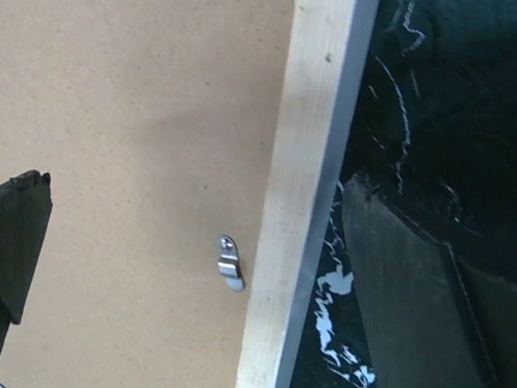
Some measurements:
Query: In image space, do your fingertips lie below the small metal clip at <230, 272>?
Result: nope
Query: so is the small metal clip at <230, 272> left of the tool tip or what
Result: nope
